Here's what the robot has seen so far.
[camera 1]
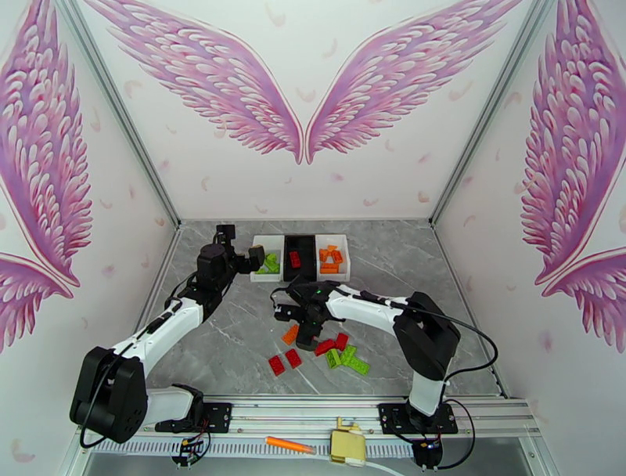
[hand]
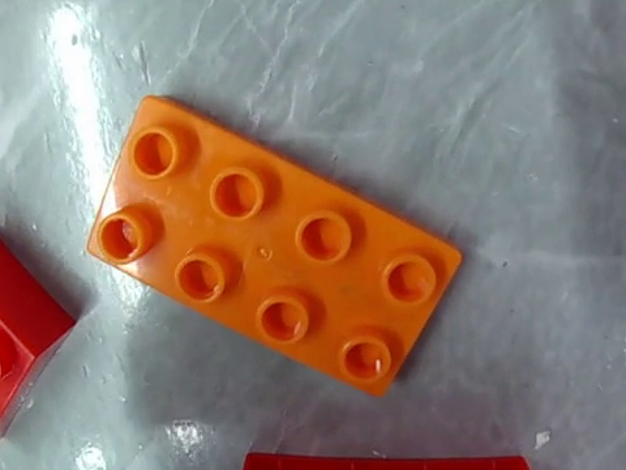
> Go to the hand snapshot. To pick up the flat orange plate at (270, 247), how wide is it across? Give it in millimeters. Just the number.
32
